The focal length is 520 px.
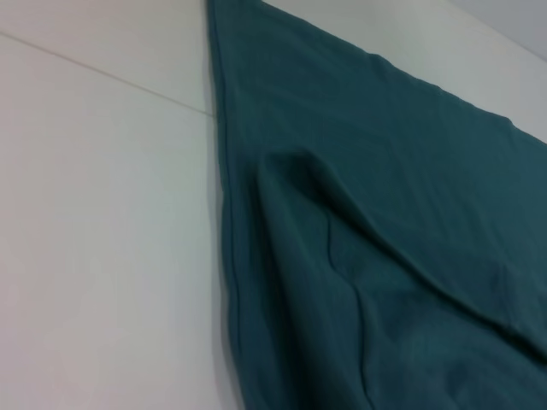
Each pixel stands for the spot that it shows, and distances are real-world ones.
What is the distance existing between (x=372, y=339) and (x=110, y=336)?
0.127 meters

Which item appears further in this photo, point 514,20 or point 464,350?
point 514,20

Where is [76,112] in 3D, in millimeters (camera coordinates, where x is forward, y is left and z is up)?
(260, 95, 48)

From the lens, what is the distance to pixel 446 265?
343mm

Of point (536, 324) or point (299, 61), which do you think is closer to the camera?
point (536, 324)

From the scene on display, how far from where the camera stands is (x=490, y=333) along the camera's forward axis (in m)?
0.318

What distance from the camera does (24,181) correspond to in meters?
0.218

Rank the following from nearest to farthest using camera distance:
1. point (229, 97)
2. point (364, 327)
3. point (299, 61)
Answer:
1. point (364, 327)
2. point (229, 97)
3. point (299, 61)

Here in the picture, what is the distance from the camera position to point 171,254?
0.233m

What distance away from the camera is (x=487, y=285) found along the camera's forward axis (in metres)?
0.352

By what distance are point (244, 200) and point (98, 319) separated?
0.338ft

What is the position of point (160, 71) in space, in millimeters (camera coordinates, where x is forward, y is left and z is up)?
(321, 66, 84)

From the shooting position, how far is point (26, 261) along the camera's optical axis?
0.196 m

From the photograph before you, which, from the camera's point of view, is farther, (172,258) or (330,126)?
(330,126)

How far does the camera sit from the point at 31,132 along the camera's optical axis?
9.32 inches

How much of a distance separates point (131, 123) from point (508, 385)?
253 mm

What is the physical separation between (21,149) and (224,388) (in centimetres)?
13.3

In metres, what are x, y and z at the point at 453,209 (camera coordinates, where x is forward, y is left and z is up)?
(0.401, -0.142, -0.001)

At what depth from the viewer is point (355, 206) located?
1.020 ft

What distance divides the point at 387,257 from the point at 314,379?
0.113m

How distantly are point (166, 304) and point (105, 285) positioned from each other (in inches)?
1.00

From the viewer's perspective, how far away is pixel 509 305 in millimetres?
352

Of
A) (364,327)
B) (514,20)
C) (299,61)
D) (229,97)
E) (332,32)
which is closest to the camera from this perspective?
(364,327)
